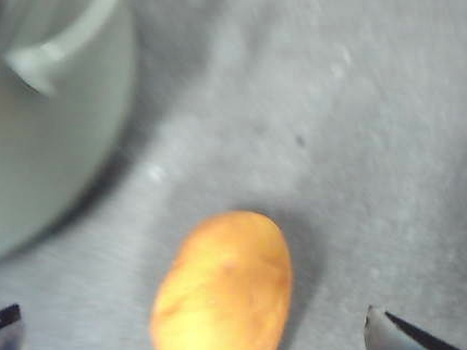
Follow the gripper's pointing line: does it get within 0.8 inches of the potato? Return a boolean.
False
remaining gripper advance to the potato?
Around 2.7 inches.
